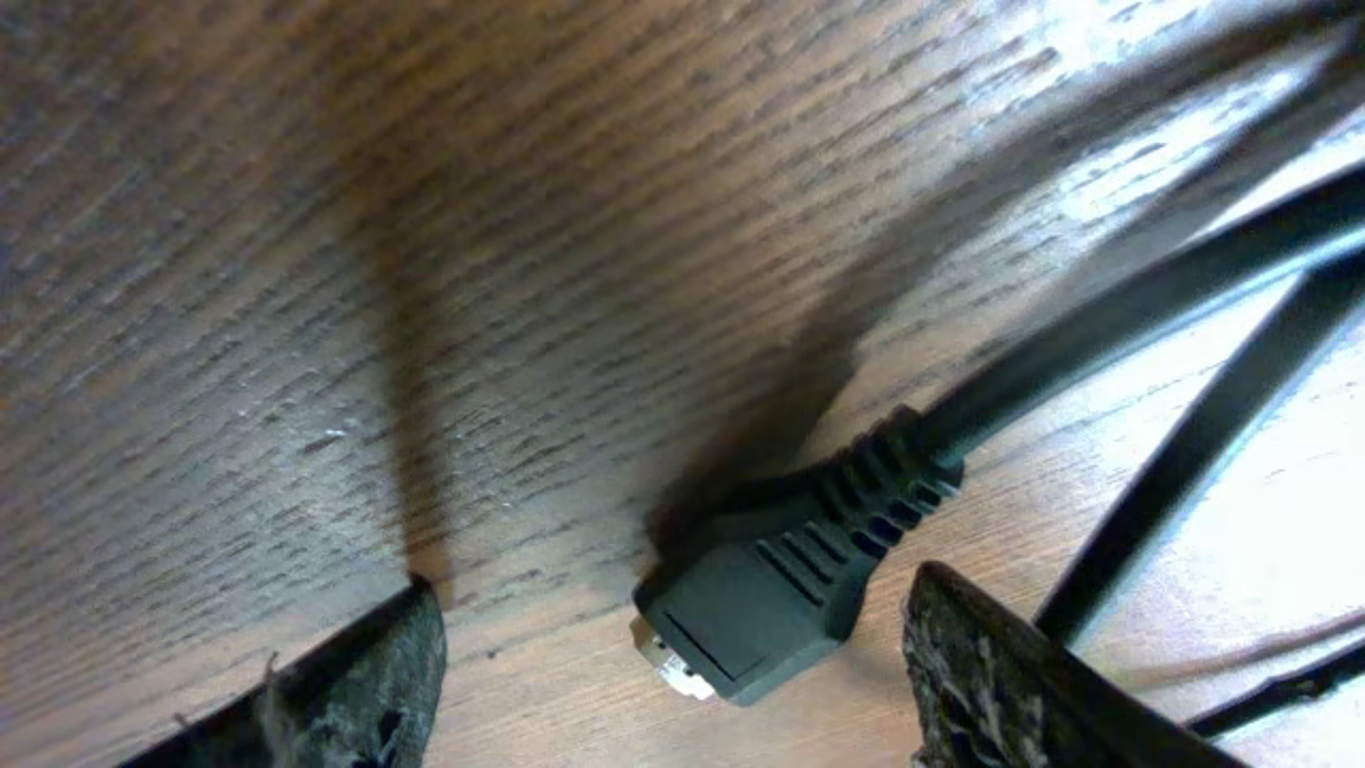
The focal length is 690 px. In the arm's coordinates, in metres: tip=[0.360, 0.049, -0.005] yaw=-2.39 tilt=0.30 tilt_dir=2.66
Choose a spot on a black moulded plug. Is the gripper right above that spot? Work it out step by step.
Black moulded plug: pixel (771, 587)
Where the gripper would land: (675, 635)
Gap right in the picture ≈ 0.012 m
Gap up in the picture ≈ 0.015 m
Picture right, in the arm's axes = (cos(yaw), sin(yaw)) = (cos(-2.39), sin(-2.39)) = (-0.731, -0.683)
Picture up, in the arm's axes = (-sin(yaw), cos(yaw)) = (0.683, -0.731)
Move = gap right × picture right + gap up × picture up = 0.012 × (-0.731, -0.683) + 0.015 × (0.683, -0.731) = (0.001, -0.019) m
Target = tip + move = (0.360, 0.049) + (0.001, -0.019) = (0.361, 0.030) m
Distance to move = √(0.001² + (-0.019)²) = 0.019 m
Lined up (within 0.02 m)? 0.019 < 0.02, so yes
